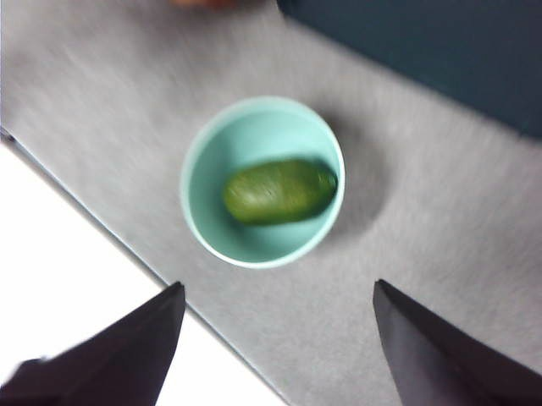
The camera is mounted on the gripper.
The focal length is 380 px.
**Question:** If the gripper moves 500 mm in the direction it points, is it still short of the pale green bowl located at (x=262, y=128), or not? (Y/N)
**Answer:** N.

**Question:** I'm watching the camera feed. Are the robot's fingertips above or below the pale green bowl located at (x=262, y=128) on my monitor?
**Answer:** Below.

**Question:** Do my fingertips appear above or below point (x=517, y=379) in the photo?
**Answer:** Above.

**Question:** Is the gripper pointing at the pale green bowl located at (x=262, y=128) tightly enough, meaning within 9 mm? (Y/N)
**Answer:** N.

